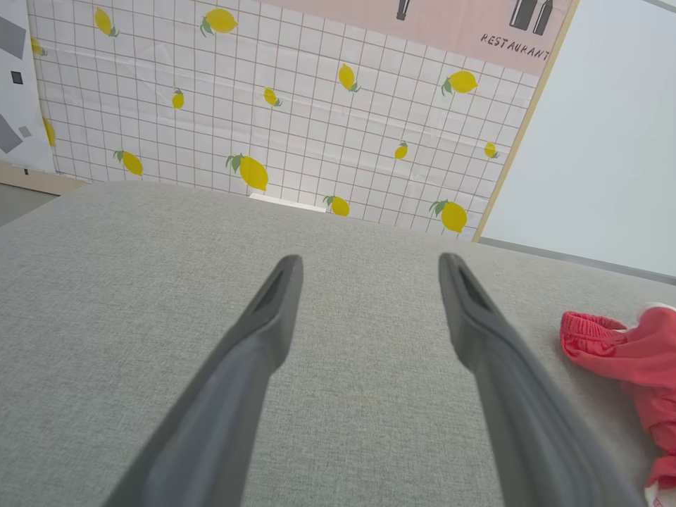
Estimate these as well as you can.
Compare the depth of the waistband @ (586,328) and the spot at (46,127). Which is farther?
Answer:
the spot at (46,127)
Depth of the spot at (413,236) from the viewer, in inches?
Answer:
18.2 in
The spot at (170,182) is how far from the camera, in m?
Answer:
0.981 m
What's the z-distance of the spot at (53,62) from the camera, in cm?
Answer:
83.3 cm
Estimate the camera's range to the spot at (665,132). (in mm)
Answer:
937 mm
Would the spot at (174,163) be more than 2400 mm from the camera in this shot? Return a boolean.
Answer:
false
